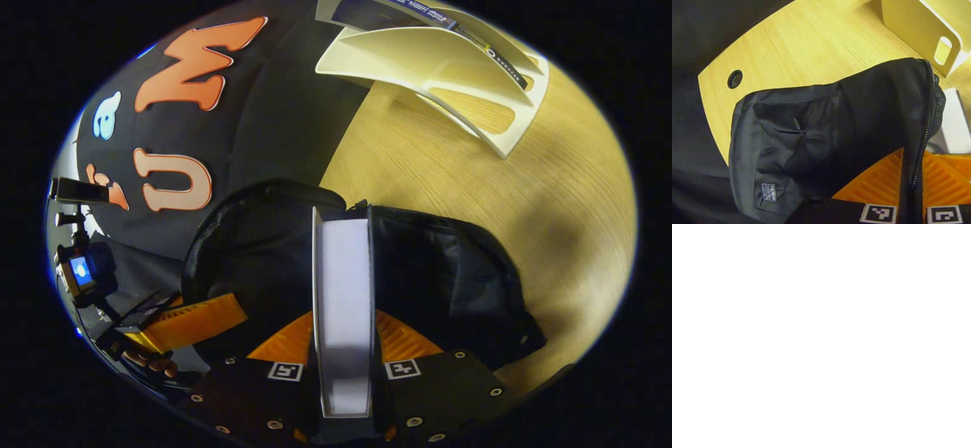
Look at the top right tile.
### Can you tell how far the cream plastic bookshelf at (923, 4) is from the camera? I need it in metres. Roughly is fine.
~0.22 metres

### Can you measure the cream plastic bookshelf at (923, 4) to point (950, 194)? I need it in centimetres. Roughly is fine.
~29 centimetres

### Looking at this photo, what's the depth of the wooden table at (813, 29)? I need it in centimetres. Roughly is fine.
~45 centimetres

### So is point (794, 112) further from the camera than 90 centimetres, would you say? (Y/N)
N

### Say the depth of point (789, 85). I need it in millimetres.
~431 millimetres

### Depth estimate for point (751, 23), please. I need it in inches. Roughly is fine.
~20 inches

